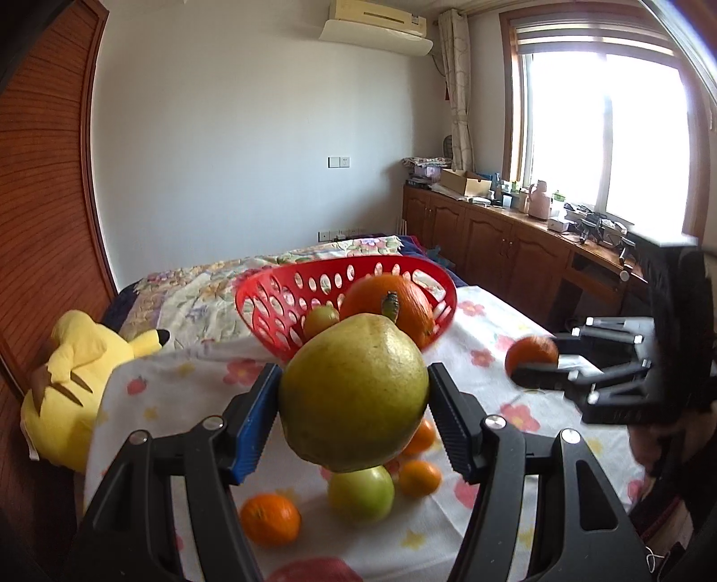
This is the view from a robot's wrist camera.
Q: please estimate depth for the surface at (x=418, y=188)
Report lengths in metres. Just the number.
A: 2.059
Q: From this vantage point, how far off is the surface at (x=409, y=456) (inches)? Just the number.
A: 8.7
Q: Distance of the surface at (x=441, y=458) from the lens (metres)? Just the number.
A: 0.218
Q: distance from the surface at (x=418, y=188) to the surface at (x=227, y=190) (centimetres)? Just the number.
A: 146.8
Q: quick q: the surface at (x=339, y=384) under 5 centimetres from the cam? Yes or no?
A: no
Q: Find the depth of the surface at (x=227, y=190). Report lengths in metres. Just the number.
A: 1.720
